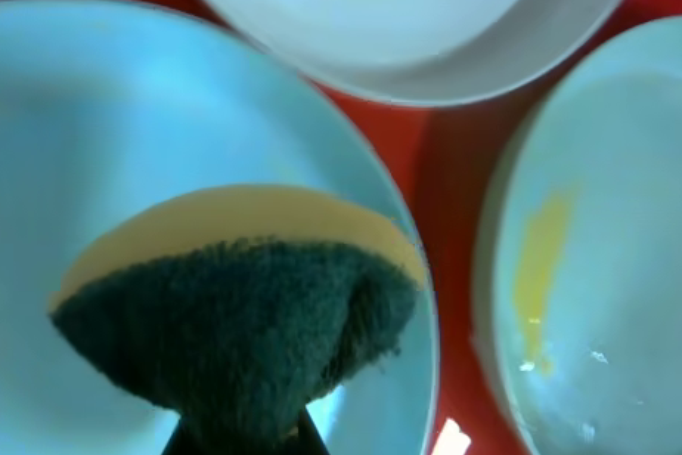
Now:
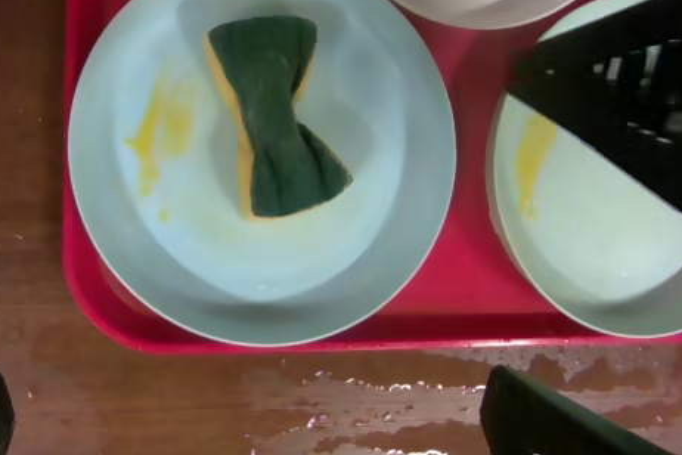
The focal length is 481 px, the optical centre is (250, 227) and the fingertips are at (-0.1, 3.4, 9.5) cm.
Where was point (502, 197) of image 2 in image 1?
[501, 345]
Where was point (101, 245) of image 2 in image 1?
out of view
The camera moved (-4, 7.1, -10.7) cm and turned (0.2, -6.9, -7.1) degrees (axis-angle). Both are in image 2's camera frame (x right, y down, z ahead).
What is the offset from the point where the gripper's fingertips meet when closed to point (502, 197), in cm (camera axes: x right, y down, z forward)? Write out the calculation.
In image 1: (501, 345)
Lens distortion: small
Without the rotation = (501, 345) rotated by (-0.2, 6.9, 7.1) degrees = (562, 392)
Parallax in y = 392 - 197 = 195 px
Pixels from centre = 392 - 227 = 165 px
Depth = (focal length · move down - pixels from centre · move ahead) / parallax = (481 · 7.1 - 165 · (-10.7)) / 195 = (3415.1 - (-1765.5)) / 195 = 5180.6 / 195 = 26.6 cm
Right of the camera ≈ 14.1 cm
Down from the camera ≈ -1.7 cm
Offset = (right, down, depth) - fingertips = (14.1, -1.7, 26.6) - (-0.1, 3.4, 9.5) = (14.2, -5.1, 17.1) cm
Between the fingers? no
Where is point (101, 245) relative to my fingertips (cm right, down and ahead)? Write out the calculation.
In image 1: out of view, so can't triangulate
Depth ≈ 21.8 cm
Right of the camera = (x - centre x) · depth / focal length = (101 - 250) · 21.8 / 481 = -6.8 cm
Down from the camera = (y - centre y) · depth / focal length = (245 - 227) · 21.8 / 481 = 0.8 cm
Offset = (right, down, depth) - fingertips = (-6.8, 0.8, 21.8) - (-0.1, 3.4, 9.5) = (-6.7, -2.6, 12.3) cm
Between the fingers? no
